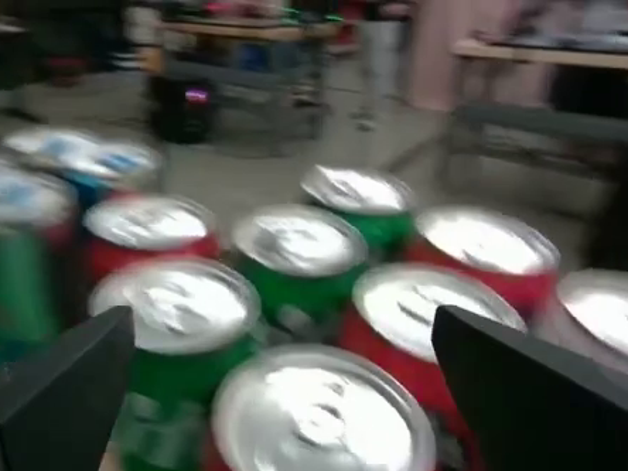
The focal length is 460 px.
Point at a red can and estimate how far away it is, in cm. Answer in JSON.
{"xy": [147, 227], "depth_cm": 21.1}
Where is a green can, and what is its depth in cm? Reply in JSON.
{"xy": [364, 197], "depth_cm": 23.7}
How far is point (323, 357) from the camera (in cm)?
14.6
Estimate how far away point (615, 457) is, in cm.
6.2
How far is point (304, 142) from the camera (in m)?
3.50
